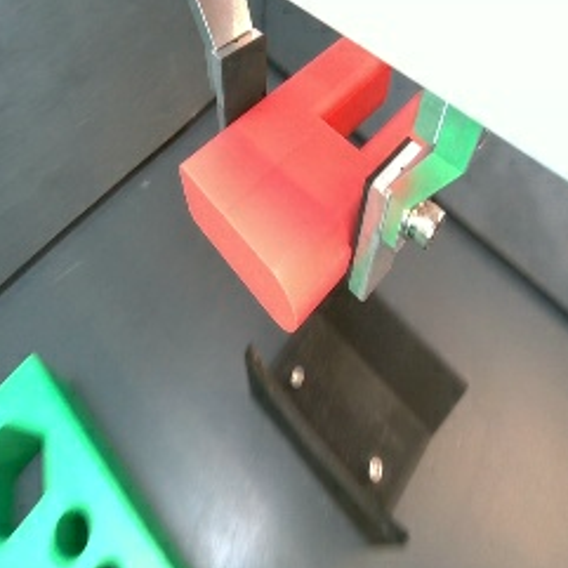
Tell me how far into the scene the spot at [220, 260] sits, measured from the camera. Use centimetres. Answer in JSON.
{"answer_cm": 33.8}

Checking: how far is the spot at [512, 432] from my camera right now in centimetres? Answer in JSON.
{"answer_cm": 29.0}

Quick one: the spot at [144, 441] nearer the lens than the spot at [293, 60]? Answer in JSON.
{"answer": true}

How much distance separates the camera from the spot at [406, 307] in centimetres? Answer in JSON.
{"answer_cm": 32.6}

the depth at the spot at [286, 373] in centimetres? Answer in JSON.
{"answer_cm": 29.4}

